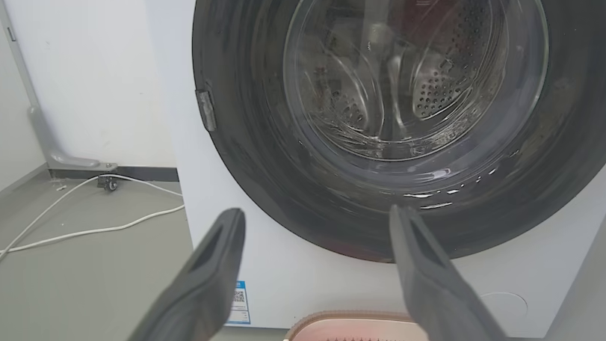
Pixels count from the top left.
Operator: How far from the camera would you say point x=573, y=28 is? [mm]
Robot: approx. 359 mm
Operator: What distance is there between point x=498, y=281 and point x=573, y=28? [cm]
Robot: approx. 38 cm
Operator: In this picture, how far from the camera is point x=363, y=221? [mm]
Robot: approx. 485 mm
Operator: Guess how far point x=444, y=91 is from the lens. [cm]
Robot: approx. 48 cm
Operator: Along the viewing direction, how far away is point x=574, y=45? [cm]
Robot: approx. 37 cm
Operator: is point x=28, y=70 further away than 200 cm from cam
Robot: no
